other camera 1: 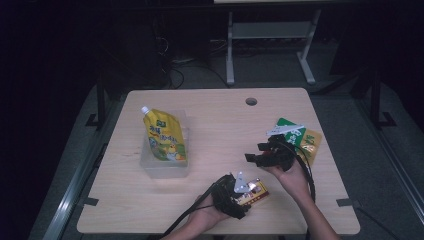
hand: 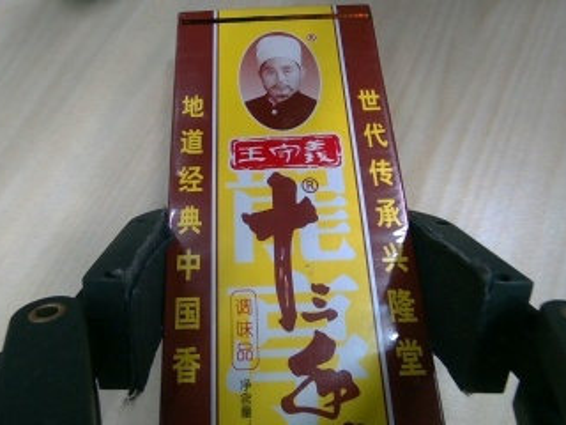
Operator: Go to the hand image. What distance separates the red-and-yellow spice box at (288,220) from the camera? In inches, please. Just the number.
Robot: 3.2
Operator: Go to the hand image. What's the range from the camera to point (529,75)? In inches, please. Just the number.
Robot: 5.5
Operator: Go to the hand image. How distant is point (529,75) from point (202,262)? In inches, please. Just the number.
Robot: 5.2
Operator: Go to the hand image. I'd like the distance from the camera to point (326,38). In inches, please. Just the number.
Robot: 3.9
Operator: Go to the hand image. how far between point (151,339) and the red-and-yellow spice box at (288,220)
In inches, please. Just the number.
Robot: 1.4
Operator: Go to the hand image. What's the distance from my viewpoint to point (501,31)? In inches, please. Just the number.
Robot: 5.7
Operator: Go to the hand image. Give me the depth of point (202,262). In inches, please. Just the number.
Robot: 3.1
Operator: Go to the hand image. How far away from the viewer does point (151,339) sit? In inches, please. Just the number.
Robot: 2.9
